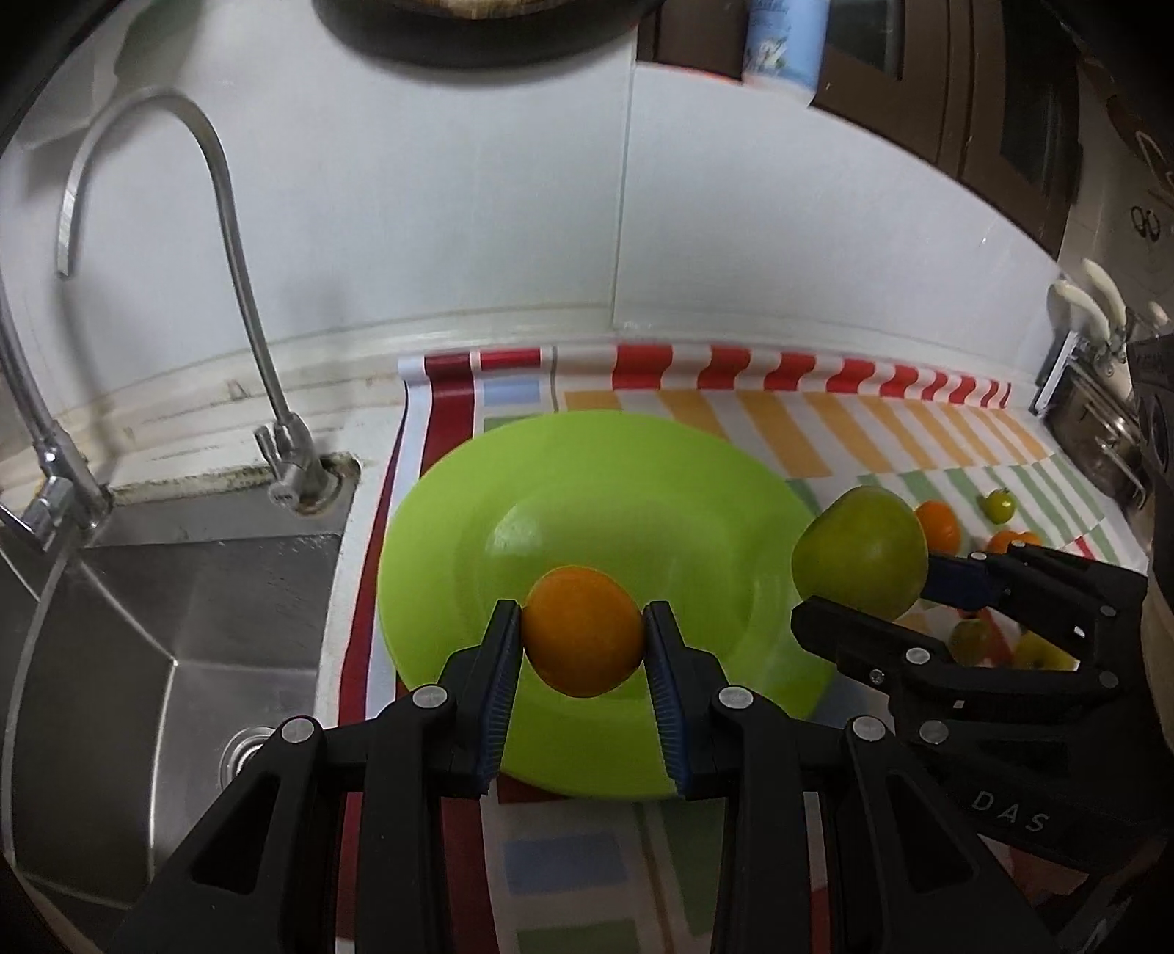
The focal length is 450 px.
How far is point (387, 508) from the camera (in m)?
0.245
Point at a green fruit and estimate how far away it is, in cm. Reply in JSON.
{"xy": [862, 555], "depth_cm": 11.4}
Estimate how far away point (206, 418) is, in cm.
28.2
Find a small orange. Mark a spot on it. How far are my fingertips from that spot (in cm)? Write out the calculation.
Where the fingertips would meet: pixel (580, 616), depth ≈ 13.1 cm
Small orange: pixel (580, 624), depth ≈ 10.5 cm
Forward = object depth - fingertip depth = 10.5 - 13.1 = -2.6 cm
Right of the fingertips ≈ 0.0 cm
Down from the fingertips ≈ -0.5 cm
Straight-line distance = √(forward² + right² + down²) = √((-2.6)² + 0.0² + (-0.5)²) = 2.6 cm
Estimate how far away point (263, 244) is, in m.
0.220
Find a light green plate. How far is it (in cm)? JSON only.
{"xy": [650, 501], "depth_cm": 24.7}
